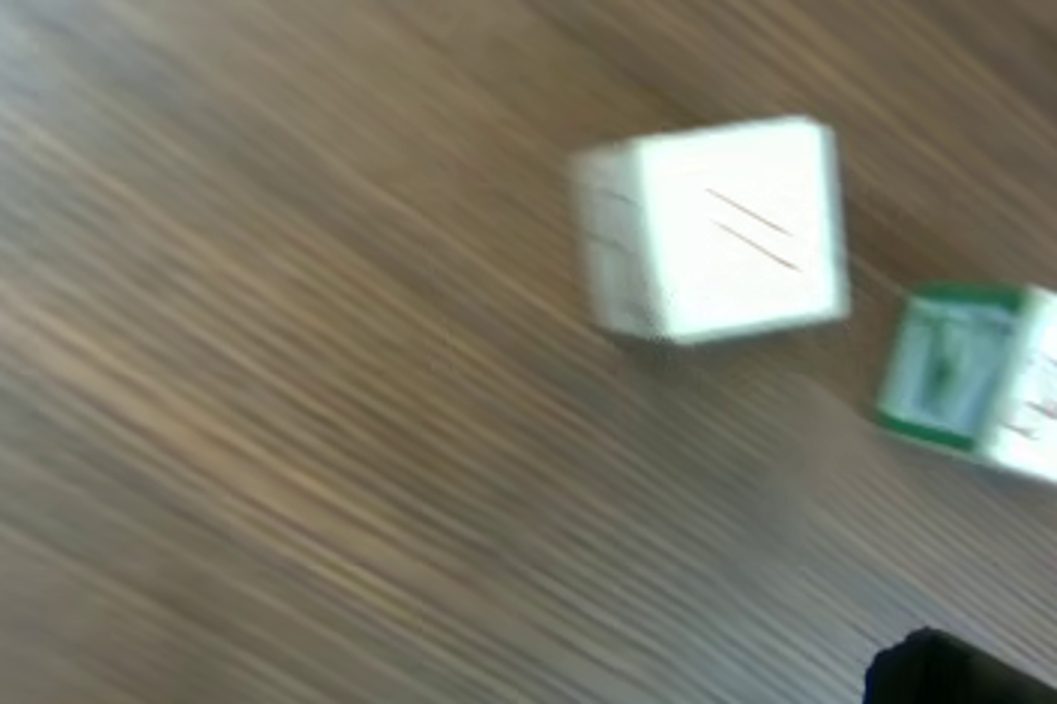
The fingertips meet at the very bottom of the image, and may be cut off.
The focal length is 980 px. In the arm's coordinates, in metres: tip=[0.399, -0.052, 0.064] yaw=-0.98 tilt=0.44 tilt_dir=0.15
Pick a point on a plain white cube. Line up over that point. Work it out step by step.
Plain white cube: pixel (711, 202)
Spot straight below the gripper: (334, 506)
Error right in the picture ≈ 0.053 m
Error up in the picture ≈ 0.051 m
Picture right, in the arm's axes = (cos(yaw), sin(yaw)) = (cos(-0.98), sin(-0.98)) = (0.557, -0.830)
Picture up, in the arm's axes = (-sin(yaw), cos(yaw)) = (0.830, 0.557)
Move = error right × picture right + error up × picture up = 0.053 × (0.557, -0.830) + 0.051 × (0.830, 0.557) = (0.072, -0.016) m
Target = tip + move = (0.399, -0.052) + (0.072, -0.016) = (0.471, -0.068) m
Length of the move = √(0.072² + (-0.016)²) = 0.074 m
Lined up before moving (within 0.02 m)? 0.074 ≥ 0.02, so no
